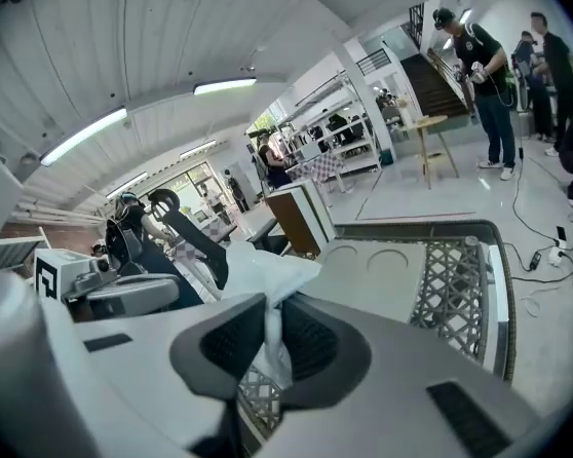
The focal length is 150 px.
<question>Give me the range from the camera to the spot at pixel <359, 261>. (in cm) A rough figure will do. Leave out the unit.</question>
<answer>32</answer>
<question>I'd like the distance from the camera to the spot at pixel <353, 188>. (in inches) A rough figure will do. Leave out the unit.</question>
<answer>102</answer>
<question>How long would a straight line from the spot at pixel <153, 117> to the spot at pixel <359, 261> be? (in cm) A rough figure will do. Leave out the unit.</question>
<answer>355</answer>
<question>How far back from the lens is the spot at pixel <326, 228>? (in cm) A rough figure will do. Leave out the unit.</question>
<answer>47</answer>
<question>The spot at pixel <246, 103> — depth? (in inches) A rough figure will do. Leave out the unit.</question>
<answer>124</answer>
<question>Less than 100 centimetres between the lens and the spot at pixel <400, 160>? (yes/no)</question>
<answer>No.</answer>
